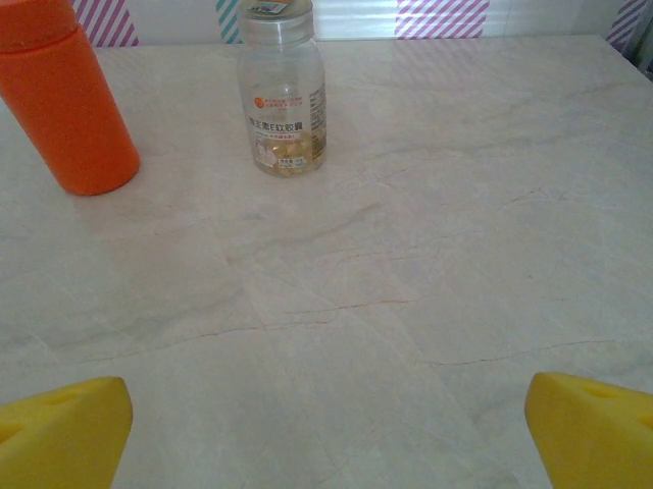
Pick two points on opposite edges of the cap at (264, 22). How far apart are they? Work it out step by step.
Physical span ≈ 3.7 cm
Edges: (239, 22), (312, 22)
Span in pixels = 312 - 239 = 73 px
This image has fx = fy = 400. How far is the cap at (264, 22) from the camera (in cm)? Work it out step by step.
Distance from the camera = focal length · physical span / span in pixels = 400 · 3.7 / 73 = 20.3 cm
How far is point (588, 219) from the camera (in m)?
0.23
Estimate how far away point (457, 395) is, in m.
0.17
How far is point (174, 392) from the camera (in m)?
0.17
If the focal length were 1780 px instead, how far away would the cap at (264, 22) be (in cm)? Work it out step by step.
Distance from the camera = focal length · physical span / span in pixels = 1780 · 3.7 / 73 = 90.2 cm
